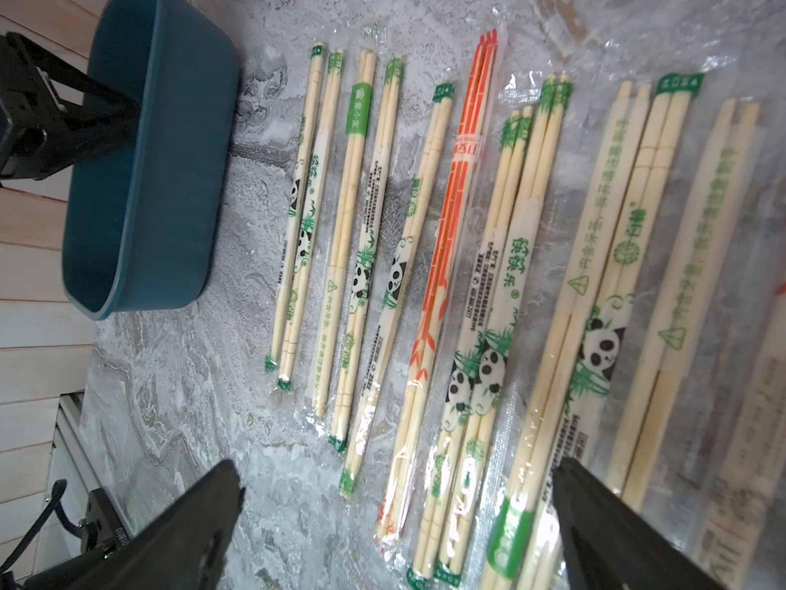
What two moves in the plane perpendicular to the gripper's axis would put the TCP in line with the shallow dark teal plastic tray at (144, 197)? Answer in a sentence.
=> It's 7.0 inches to the left and 1.6 inches up.
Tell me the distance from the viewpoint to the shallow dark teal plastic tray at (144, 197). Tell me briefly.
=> 8.9 inches.
